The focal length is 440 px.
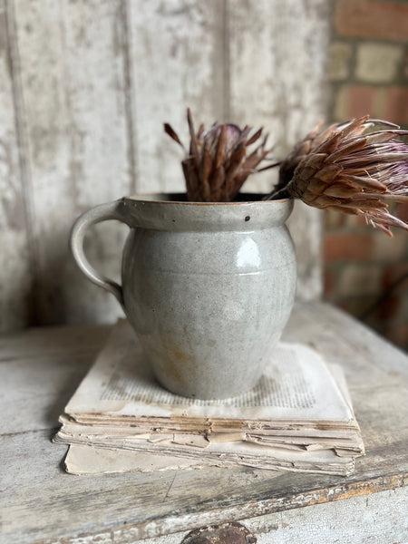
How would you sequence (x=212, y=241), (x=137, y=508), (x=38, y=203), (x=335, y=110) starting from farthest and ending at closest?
(x=335, y=110)
(x=38, y=203)
(x=212, y=241)
(x=137, y=508)

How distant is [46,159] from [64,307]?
27cm

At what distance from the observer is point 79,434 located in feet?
1.50

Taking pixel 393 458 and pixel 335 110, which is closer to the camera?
pixel 393 458

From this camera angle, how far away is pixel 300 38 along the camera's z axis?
2.73ft

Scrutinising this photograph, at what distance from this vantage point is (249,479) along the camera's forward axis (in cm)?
42

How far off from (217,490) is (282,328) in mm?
194

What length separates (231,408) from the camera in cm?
48

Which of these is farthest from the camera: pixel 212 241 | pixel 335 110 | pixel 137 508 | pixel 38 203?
pixel 335 110

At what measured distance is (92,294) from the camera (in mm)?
851

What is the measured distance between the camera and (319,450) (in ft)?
1.44

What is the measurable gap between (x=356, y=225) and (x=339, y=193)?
0.74 meters

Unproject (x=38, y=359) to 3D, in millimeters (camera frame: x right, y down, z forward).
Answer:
(-254, 134, 675)

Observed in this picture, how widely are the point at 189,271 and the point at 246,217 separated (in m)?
0.08

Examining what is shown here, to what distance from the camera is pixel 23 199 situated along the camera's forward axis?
77cm

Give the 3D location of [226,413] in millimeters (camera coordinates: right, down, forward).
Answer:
(24, 152, 470)

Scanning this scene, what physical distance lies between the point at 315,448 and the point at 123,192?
562mm

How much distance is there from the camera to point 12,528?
361mm

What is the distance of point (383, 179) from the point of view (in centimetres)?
42

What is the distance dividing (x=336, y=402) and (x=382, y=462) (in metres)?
0.07

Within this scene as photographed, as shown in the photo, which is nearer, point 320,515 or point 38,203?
point 320,515

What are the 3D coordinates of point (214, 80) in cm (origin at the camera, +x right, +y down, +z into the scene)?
(2, -35, 81)
